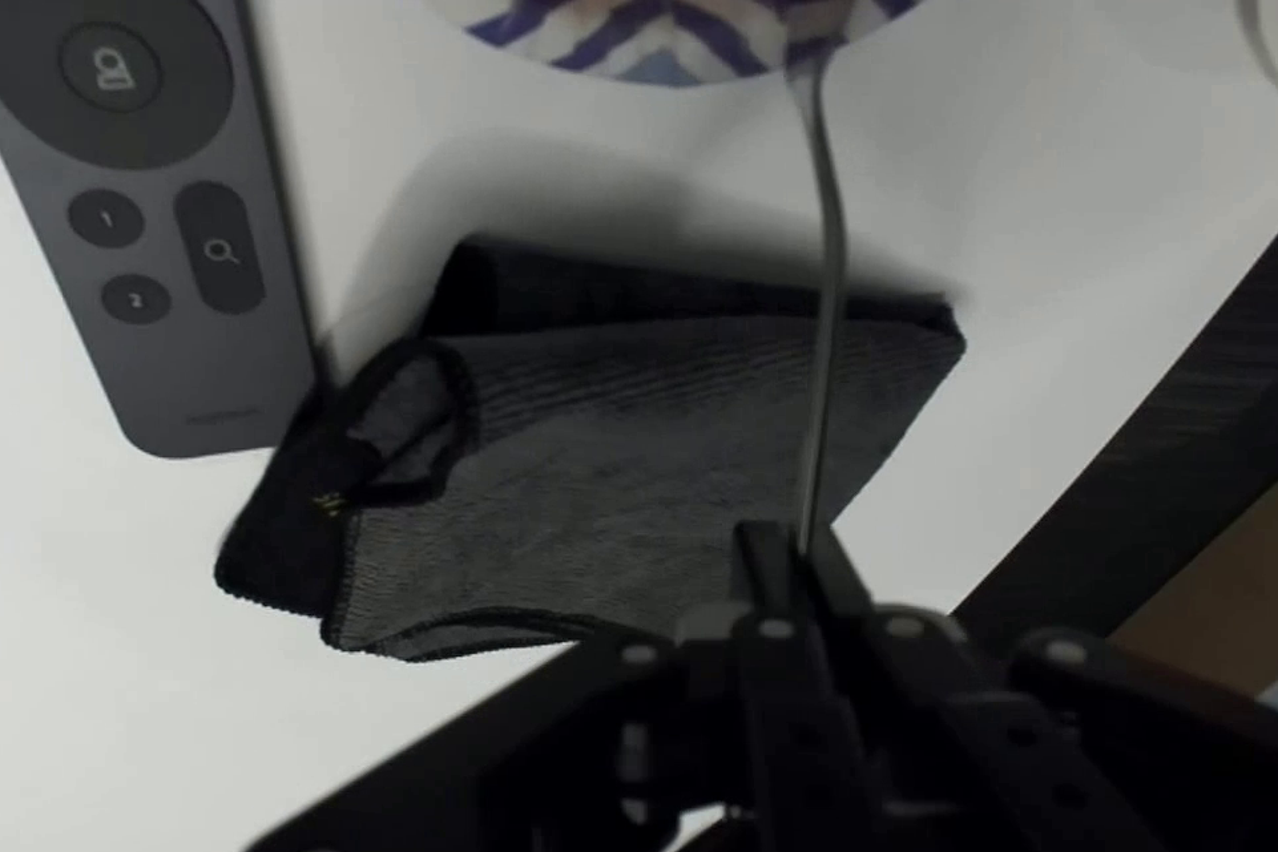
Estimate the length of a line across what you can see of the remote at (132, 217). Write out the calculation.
Physical span ≈ 4.7 cm
Edges: (36, 236), (281, 189)
Apparent span = √((281 − 36)² + (236 − 189)²) = 249 px
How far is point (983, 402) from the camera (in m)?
0.31
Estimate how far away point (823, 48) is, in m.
0.20
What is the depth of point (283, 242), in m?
0.20
